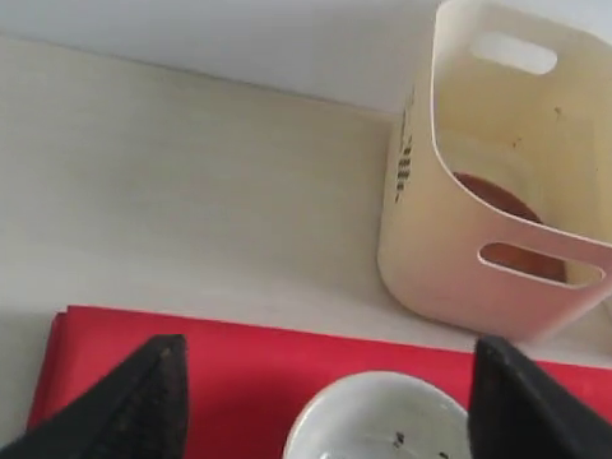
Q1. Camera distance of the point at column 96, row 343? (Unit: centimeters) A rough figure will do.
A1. 38 centimeters

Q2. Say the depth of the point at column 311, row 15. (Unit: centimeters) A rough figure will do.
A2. 54 centimeters

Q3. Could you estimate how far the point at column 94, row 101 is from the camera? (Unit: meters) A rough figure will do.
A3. 0.53 meters

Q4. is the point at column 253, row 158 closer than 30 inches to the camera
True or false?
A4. true

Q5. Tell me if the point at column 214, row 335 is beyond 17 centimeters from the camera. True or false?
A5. true

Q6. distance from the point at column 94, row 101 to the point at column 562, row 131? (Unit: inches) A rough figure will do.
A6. 16 inches

